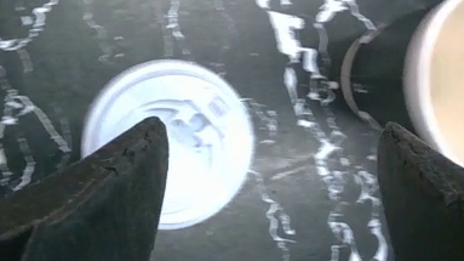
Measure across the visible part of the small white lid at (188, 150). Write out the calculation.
Physical size ≈ 8.9 cm
Edge pixels: (112, 80), (235, 194)
Size in pixels = √((235 - 112)² + (194 - 80)²) = 168 px
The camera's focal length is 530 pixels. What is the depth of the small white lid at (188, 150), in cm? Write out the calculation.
Distance from the camera = focal length × physical size / size in pixels = 530 × 8.9 / 168 = 28.1 cm
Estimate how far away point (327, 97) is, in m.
0.314
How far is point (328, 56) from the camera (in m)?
0.315
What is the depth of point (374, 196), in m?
0.323
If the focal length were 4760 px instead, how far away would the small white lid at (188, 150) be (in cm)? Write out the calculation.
Distance from the camera = focal length × physical size / size in pixels = 4760 × 8.9 / 168 = 252.2 cm
